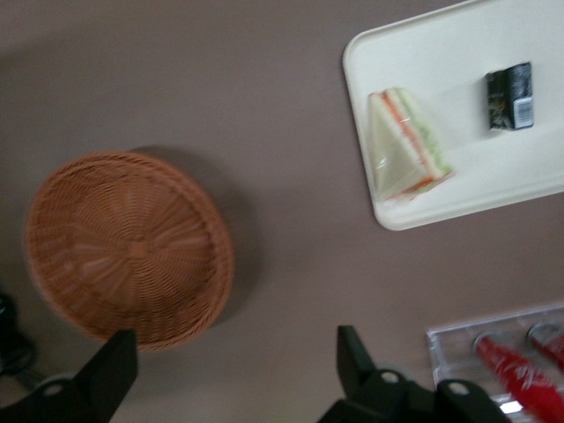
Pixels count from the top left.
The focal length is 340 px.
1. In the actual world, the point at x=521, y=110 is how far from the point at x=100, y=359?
18.3 inches
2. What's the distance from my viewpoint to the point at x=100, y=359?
4.5 inches
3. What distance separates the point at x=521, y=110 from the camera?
15.3 inches
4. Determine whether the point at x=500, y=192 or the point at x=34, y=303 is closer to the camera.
the point at x=500, y=192
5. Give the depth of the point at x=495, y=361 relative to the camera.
19.4 inches
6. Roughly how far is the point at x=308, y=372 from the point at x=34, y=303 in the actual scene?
18.3 inches
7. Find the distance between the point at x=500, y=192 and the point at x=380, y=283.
8.3 inches
